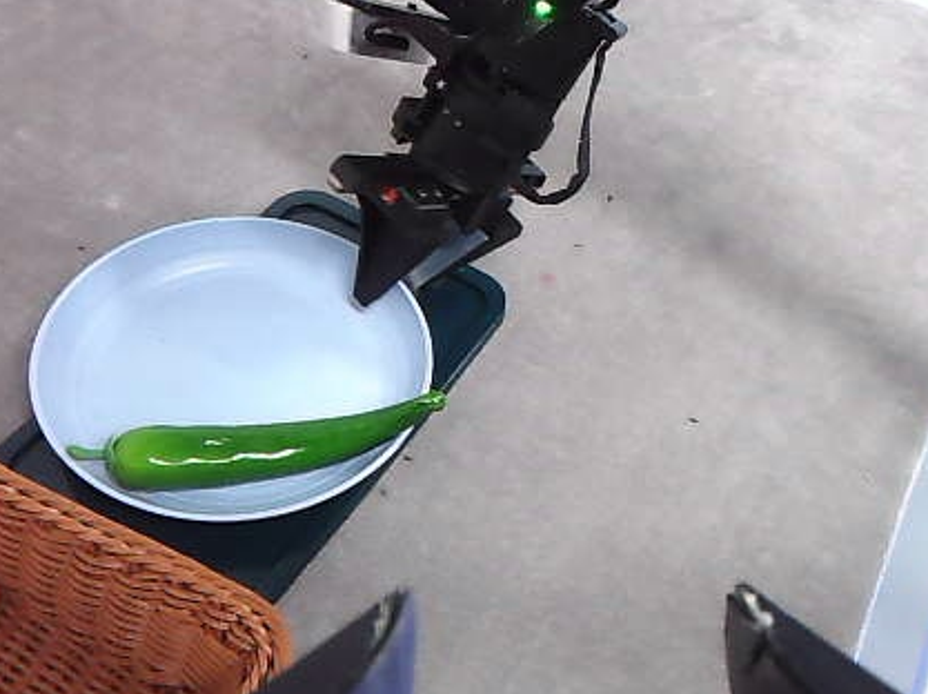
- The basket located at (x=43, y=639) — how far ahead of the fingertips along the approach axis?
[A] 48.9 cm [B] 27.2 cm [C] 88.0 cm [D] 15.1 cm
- B
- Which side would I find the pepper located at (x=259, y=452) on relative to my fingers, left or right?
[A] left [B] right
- A
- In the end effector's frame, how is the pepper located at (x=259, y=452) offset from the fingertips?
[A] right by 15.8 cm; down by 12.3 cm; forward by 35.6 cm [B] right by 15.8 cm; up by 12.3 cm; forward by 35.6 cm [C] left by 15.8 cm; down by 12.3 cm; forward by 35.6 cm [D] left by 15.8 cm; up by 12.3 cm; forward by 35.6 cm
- C
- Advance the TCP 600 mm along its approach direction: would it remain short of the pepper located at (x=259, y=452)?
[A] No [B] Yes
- A
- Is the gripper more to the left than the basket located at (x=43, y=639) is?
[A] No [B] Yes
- A
